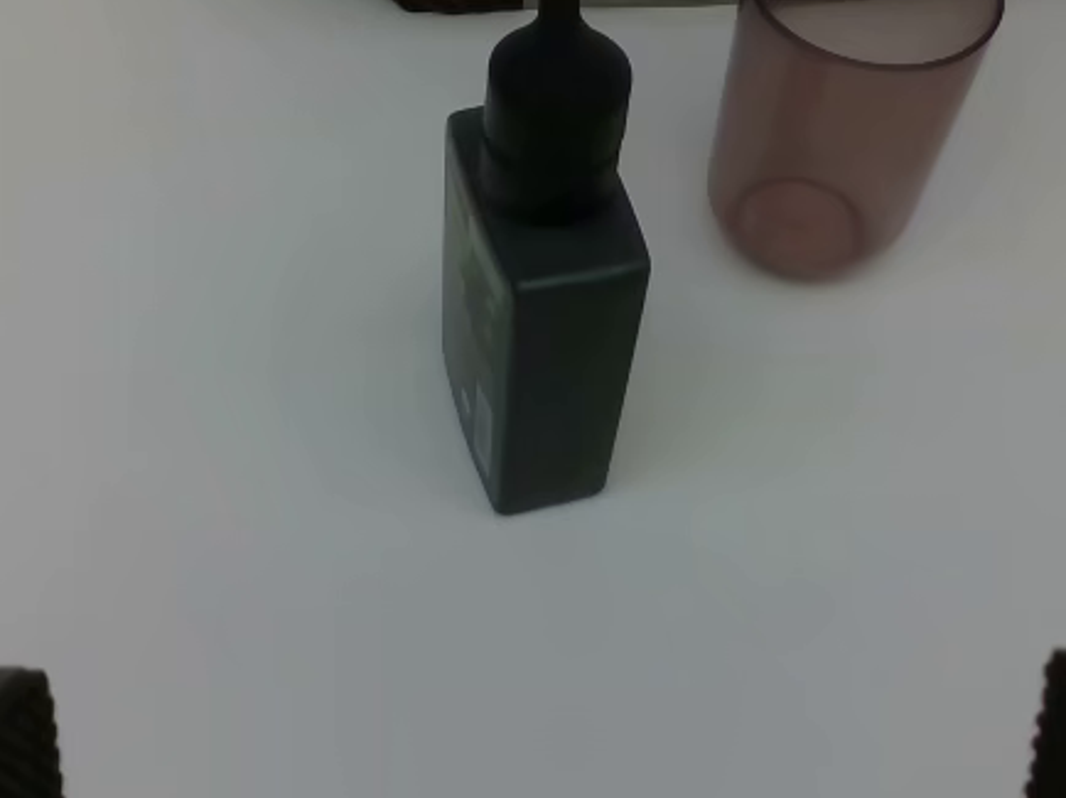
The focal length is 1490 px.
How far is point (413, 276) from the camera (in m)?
0.462
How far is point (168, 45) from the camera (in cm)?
51.7
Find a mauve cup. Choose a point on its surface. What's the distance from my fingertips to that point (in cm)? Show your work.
Where the fingertips would meet: at (545, 704), depth ~ 12.4 cm
Mauve cup: at (870, 13), depth ~ 41.5 cm
Ahead = object depth - fingertip depth = 41.5 - 12.4 = 29.1 cm
Right of the fingertips ~ 9.8 cm
Down from the fingertips ~ -12.1 cm
Distance = sqrt(ahead**2 + right**2 + down**2) = sqrt(29.1**2 + 9.8**2 + (-12.1)**2) = 33.0 cm
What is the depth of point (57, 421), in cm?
42.3
